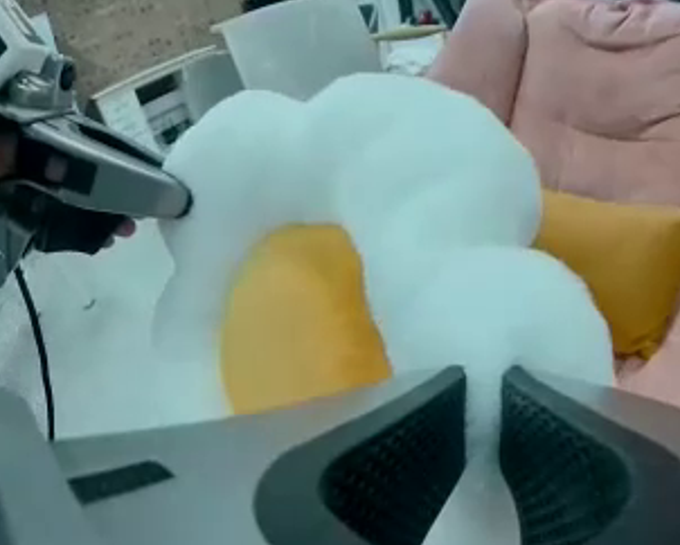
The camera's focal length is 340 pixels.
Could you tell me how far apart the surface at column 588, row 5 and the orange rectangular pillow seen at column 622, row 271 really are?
The surface at column 588, row 5 and the orange rectangular pillow seen at column 622, row 271 sit about 42.8 cm from each other.
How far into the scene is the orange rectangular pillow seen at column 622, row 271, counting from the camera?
The range from the camera to the orange rectangular pillow seen at column 622, row 271 is 26.9 cm.
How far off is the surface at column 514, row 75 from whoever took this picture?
Measured from the camera, the surface at column 514, row 75 is 46.0 cm away.
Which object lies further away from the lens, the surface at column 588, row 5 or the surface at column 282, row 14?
Measured from the camera, the farther of the surface at column 588, row 5 and the surface at column 282, row 14 is the surface at column 282, row 14.
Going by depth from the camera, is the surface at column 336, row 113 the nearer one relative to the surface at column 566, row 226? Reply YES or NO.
YES
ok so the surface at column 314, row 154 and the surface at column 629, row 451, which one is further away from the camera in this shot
Of the surface at column 314, row 154 and the surface at column 629, row 451, the one with the larger depth is the surface at column 314, row 154.
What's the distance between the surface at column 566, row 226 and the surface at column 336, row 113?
The direct distance between the surface at column 566, row 226 and the surface at column 336, row 113 works out to 32.8 cm.
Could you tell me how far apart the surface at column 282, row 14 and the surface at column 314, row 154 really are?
Taking depth into account, the surface at column 282, row 14 and the surface at column 314, row 154 are 106.5 cm apart.
